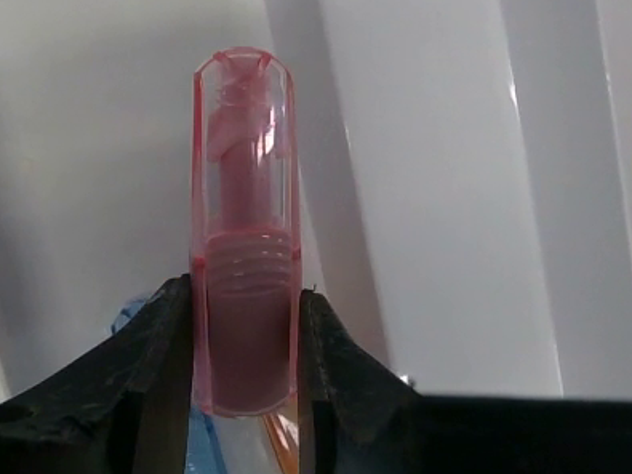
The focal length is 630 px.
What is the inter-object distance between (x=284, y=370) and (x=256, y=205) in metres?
0.037

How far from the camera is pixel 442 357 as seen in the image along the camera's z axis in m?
0.239

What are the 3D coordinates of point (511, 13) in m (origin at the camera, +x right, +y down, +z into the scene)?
(0.071, -0.082, 0.235)

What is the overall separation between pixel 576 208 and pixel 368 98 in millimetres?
88

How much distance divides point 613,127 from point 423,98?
6.3 cm

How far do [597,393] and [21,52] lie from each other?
9.32 inches

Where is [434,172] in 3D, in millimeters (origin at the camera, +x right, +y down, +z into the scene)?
(42, -23, 231)

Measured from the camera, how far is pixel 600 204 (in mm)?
226

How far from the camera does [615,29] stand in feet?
0.874

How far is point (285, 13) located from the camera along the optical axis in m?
0.198

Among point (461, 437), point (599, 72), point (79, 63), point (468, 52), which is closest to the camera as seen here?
point (461, 437)

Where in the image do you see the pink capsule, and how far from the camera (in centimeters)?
(244,274), 12.9 centimeters

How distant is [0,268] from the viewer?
0.169 meters

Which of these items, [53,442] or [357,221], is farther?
[357,221]

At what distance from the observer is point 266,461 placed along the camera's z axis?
8.21 inches

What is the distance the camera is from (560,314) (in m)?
0.256

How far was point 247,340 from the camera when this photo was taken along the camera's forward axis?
13.3 cm

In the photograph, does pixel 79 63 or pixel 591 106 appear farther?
pixel 591 106
